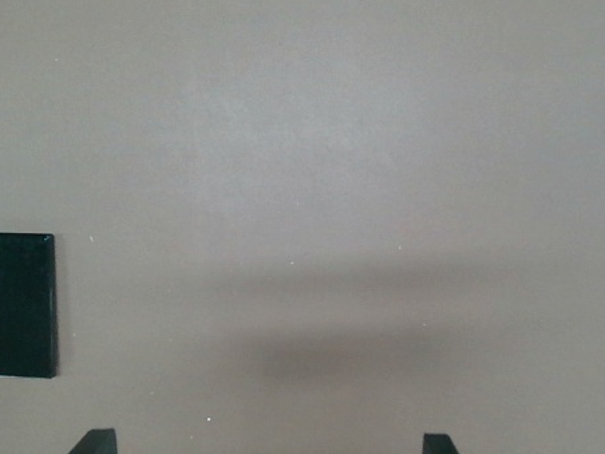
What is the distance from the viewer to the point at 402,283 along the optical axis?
0.546m

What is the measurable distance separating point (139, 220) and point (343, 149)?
0.225 meters

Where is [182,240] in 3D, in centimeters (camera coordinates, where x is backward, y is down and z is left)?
(-54.9, 1.4, 12.6)

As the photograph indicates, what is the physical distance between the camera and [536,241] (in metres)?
0.540

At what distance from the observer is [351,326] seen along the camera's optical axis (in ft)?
1.806

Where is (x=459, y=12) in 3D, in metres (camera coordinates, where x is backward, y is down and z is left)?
(-0.527, -0.214, -0.158)

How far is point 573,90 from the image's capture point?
52.9 cm

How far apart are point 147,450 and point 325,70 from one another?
454 millimetres

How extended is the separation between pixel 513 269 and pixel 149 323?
39.3cm

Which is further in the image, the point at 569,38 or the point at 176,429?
the point at 176,429

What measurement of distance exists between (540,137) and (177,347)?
441 millimetres

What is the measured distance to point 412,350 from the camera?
551 millimetres

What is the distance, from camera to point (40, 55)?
0.539m

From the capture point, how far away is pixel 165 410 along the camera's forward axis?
1.843 ft

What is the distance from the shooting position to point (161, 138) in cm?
54.2
